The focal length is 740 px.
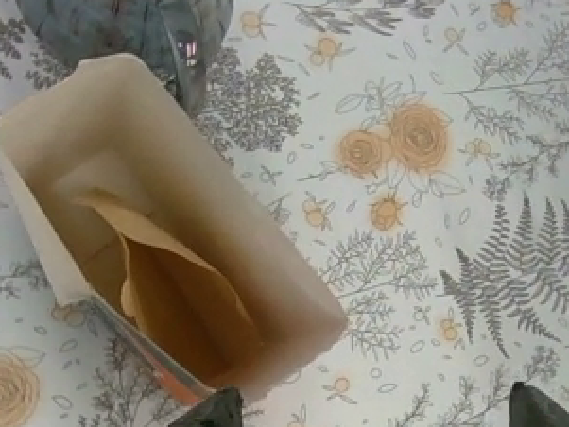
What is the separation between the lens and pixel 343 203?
0.44m

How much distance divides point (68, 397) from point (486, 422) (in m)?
0.24

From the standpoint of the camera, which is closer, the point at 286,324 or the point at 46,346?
the point at 286,324

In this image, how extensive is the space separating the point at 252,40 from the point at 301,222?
0.11 m

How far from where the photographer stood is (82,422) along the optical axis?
1.234 feet

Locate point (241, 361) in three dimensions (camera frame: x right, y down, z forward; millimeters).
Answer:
(-21, 73, 366)

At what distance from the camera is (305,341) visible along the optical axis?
0.30 metres

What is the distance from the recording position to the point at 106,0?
35.9 cm

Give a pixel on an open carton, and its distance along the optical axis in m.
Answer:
(34, 216), 0.280 m

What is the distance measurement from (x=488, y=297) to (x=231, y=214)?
8.67 inches

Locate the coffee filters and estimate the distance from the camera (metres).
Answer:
[174, 290], 0.372 metres

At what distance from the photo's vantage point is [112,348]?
15.32 inches

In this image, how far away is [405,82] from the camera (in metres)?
0.47

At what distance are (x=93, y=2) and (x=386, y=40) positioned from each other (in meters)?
0.19

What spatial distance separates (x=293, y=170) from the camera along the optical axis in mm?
440

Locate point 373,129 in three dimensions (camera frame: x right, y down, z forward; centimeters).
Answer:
(5.5, -5.1, 46.1)

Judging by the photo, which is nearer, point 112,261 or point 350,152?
point 112,261

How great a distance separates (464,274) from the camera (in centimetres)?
45.7

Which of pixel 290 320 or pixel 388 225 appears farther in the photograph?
pixel 388 225
